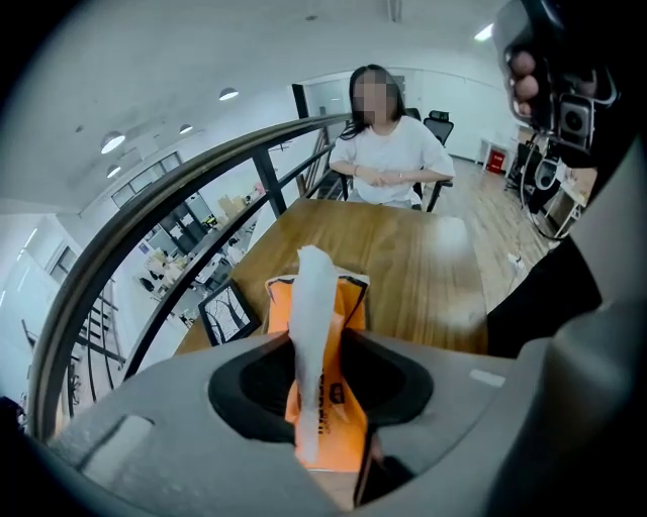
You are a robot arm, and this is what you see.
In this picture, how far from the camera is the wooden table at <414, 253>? From where the picture was taken, the wooden table at <414, 253> is about 0.339 metres away.
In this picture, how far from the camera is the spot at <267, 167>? From where the picture was taken, the spot at <267, 167> is about 0.534 metres away.
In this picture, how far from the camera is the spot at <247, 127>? From where the picture was taken, the spot at <247, 127> is about 4.380 metres away.
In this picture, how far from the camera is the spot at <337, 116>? From where the picture was taken, the spot at <337, 116> is about 0.975 metres away.
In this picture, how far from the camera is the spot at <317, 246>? From where the picture was taken, the spot at <317, 246> is about 0.403 metres away.
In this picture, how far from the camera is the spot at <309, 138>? From where the picture was taken, the spot at <309, 138> is about 3.533 metres away.
